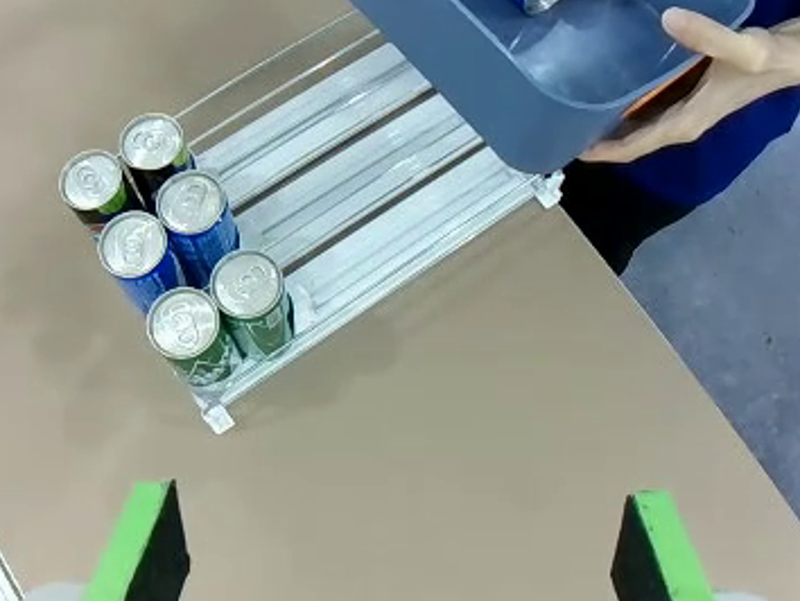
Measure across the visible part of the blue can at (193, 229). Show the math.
Physical size ≈ 4.8 cm
Edges: (170, 239), (231, 215)
Size in the image = sqrt((231 - 170)^2 + (239 - 215)^2) = 66 px
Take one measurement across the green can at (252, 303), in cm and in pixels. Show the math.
Physical size ≈ 4.6 cm
Edges: (225, 316), (284, 289)
Size in the image = sqrt((284 - 225)^2 + (316 - 289)^2) = 65 px
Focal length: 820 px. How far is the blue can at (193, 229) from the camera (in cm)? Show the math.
Depth = focal length * physical size / size in the image = 820 * 4.8 / 66 = 59.6 cm
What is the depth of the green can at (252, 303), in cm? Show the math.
Depth = focal length * physical size / size in the image = 820 * 4.6 / 65 = 58.0 cm
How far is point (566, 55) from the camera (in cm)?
52.1
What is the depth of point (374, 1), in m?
0.505
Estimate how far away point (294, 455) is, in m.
0.668
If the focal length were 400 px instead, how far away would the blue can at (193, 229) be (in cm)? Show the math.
Depth = focal length * physical size / size in the image = 400 * 4.8 / 66 = 29.1 cm
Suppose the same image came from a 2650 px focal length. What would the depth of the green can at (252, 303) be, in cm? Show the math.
Depth = focal length * physical size / size in the image = 2650 * 4.6 / 65 = 187.5 cm
